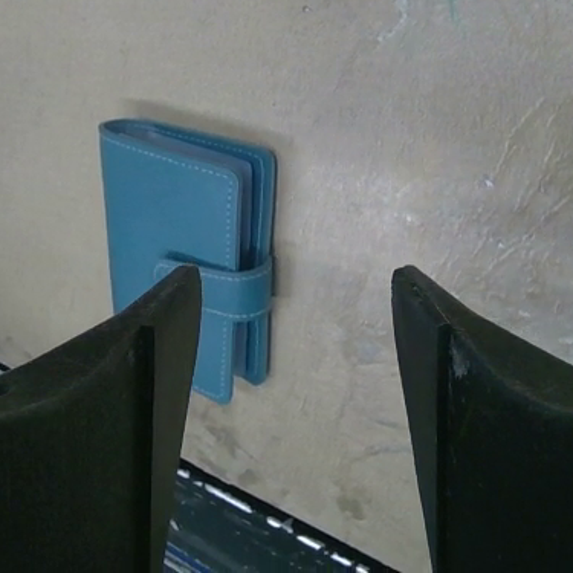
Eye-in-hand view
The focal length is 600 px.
- How far past the fingertips, in the pointing direction, is the small blue bifold wallet @ (187,191) in centimeters?
= 6.2
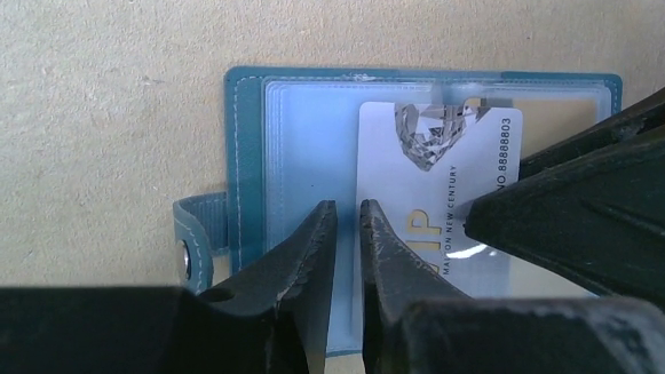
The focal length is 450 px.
- How far past the fingertips, in the pointing direction, is the blue card holder @ (291,117) in centimeters?
= 2.1
